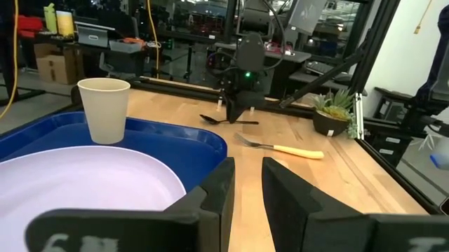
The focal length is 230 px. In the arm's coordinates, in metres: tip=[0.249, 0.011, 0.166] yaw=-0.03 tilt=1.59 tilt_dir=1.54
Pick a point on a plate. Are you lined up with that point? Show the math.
Plate: at (81, 177)
Where the gripper would land, going straight down: below the picture
Gap right in the picture ≈ -0.198 m
Gap up in the picture ≈ 0.187 m
Picture right, in the arm's axes = (cos(yaw), sin(yaw)) = (cos(-0.03), sin(-0.03)) = (1.000, -0.030)
Picture up, in the arm's axes = (-sin(yaw), cos(yaw)) = (0.030, 1.000)
Move = gap right * picture right + gap up * picture up = -0.198 * (1.000, -0.030) + 0.187 * (0.030, 1.000) = (-0.192, 0.193) m
New position = tip + move = (0.249, 0.011) + (-0.192, 0.193) = (0.057, 0.204) m
Distance to move = sqrt((-0.192)^2 + 0.193^2) = 0.272 m
Lined up (within 0.02 m)? 0.272 >= 0.02, so no
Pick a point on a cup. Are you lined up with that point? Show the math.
Cup: at (103, 91)
Where the gripper would land, going straight down: below the picture
Gap right in the picture ≈ -0.214 m
Gap up in the picture ≈ 0.283 m
Picture right, in the arm's axes = (cos(yaw), sin(yaw)) = (cos(-0.03), sin(-0.03)) = (1.000, -0.030)
Picture up, in the arm's axes = (-sin(yaw), cos(yaw)) = (0.030, 1.000)
Move = gap right * picture right + gap up * picture up = -0.214 * (1.000, -0.030) + 0.283 * (0.030, 1.000) = (-0.206, 0.289) m
New position = tip + move = (0.249, 0.011) + (-0.206, 0.289) = (0.043, 0.300) m
Distance to move = sqrt((-0.206)^2 + 0.289^2) = 0.355 m
Lined up (within 0.02 m)? 0.355 >= 0.02, so no
